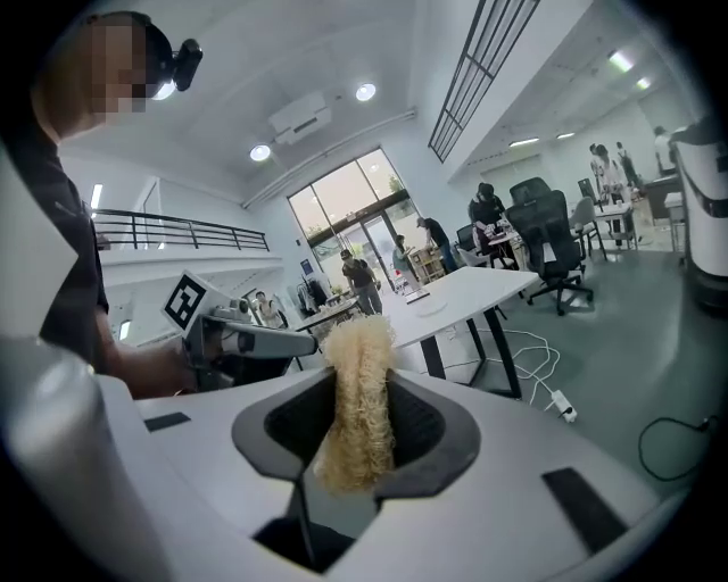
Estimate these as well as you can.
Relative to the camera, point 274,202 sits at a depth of 4.92 m.
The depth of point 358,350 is 0.10 m.
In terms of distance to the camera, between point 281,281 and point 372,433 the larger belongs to point 281,281.
